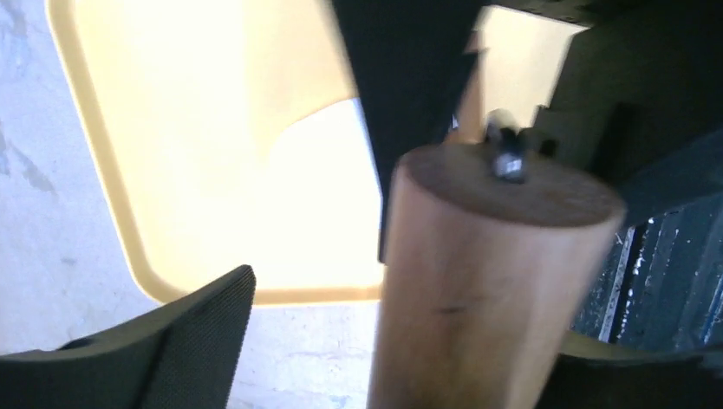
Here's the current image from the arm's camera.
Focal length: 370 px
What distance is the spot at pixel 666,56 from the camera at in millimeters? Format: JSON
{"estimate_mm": 57}
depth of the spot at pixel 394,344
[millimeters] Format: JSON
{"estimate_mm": 61}
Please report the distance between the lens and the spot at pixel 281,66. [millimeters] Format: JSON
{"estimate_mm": 219}
